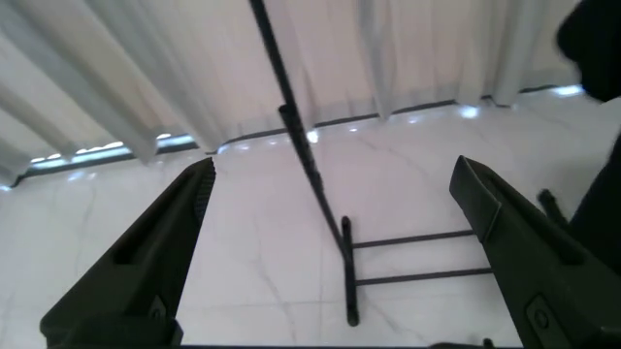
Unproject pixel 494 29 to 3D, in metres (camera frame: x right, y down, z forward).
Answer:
(0.728, -0.569, 1.222)

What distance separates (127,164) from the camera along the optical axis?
1.84m

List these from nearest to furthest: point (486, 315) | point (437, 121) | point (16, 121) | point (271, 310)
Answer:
1. point (486, 315)
2. point (271, 310)
3. point (437, 121)
4. point (16, 121)

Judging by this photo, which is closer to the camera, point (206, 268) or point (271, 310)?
point (271, 310)

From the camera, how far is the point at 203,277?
128.3cm

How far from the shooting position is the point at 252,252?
1300 mm

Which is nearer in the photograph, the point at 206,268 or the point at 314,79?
the point at 206,268

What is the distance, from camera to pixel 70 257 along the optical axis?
1517 millimetres

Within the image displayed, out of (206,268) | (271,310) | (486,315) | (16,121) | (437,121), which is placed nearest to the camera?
(486,315)

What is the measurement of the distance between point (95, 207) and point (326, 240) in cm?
130.1

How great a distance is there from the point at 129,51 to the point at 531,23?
1.54 metres

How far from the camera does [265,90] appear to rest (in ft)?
4.99

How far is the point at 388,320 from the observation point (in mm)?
1009

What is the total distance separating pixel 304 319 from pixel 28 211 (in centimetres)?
177.6

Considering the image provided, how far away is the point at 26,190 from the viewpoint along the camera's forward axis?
6.301 ft

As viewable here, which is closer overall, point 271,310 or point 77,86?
point 271,310

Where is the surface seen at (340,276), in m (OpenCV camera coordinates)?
(0.115, 0.369, 1.140)

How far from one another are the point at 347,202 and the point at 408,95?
62.5 centimetres

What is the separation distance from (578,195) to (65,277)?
2.15m

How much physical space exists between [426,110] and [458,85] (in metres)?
0.17

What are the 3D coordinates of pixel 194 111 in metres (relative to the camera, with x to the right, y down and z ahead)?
(-0.565, -0.313, 1.564)

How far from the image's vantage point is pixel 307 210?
136.4 cm

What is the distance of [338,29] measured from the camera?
4.249 feet
